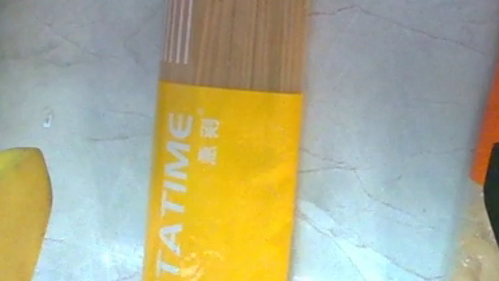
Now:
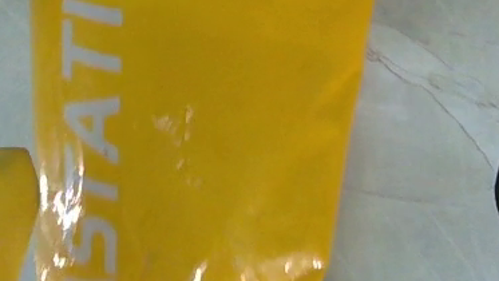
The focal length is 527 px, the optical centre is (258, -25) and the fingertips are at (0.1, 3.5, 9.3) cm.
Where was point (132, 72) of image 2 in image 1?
[188, 213]
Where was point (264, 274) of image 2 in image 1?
out of view
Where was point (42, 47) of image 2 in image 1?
[152, 202]
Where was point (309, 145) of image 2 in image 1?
[264, 257]
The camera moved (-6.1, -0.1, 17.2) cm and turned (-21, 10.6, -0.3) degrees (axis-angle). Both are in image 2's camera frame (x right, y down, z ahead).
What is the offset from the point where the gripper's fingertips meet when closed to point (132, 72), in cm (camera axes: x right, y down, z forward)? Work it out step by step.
In image 1: (188, 213)
Lens distortion: small
Corrected for the turn = (188, 213) rotated by (21, -10.6, 0.3) degrees = (94, 9)
Disparity in y = 9 − 72 = -63 px
Pixels from centre = 9 − (-25) = 34 px
Depth = (focal length × move down − pixels from centre × move ahead) / disparity = (527 × (-0.1) − 34 × 17.2) / (-63) = (-52.7 − 584.8) / (-63) = -637.5 / (-63) = 10.1 cm
Right of the camera = (x − centre x) × depth / focal length = (132 − 258) × 10.1 / 527 = -2.4 cm
Down from the camera = (y − centre y) × depth / focal length = (72 − (-25)) × 10.1 / 527 = 1.9 cm
Offset = (right, down, depth) − fingertips = (-2.4, 1.9, 10.1) − (0.1, 3.5, 9.3) = (-2.5, -1.6, 0.8) cm
Is that point where the fingertips would close? maybe
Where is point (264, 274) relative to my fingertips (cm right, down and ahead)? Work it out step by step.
In image 1: out of view, so can't triangulate
Estimated depth ≈ 12.5 cm
Right of the camera = (x − centre x) × depth / focal length = (264 − 258) × 12.5 / 527 = 0.1 cm
Down from the camera = (y − centre y) × depth / focal length = (274 − (-25)) × 12.5 / 527 = 7.1 cm
Offset = (right, down, depth) − fingertips = (0.1, 7.1, 12.5) − (0.1, 3.5, 9.3) = (0.0, 3.6, 3.2) cm
Is that point where the fingertips would close? no
